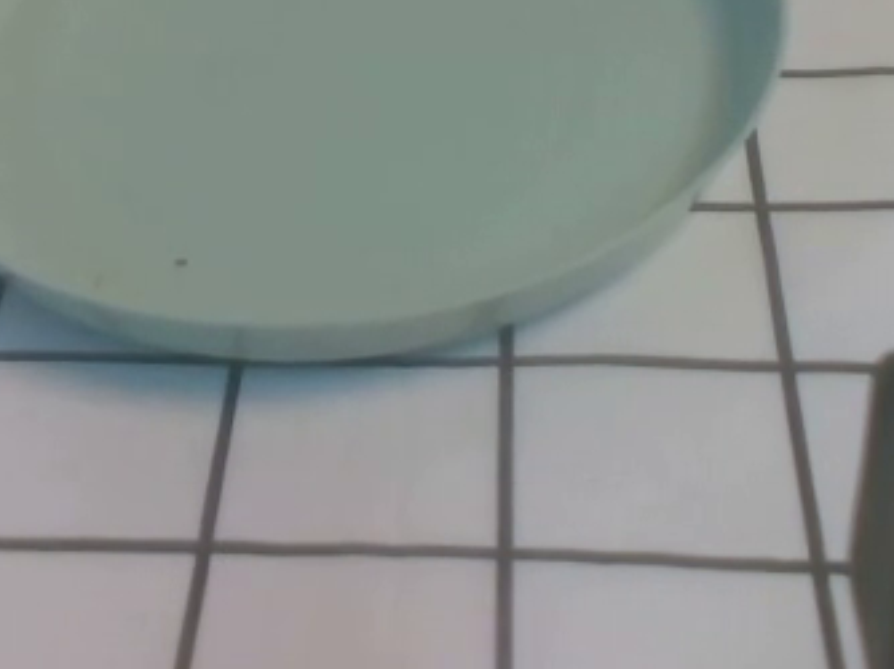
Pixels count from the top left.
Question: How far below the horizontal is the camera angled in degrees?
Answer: 48°.

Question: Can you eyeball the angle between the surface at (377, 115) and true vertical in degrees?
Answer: 88°.

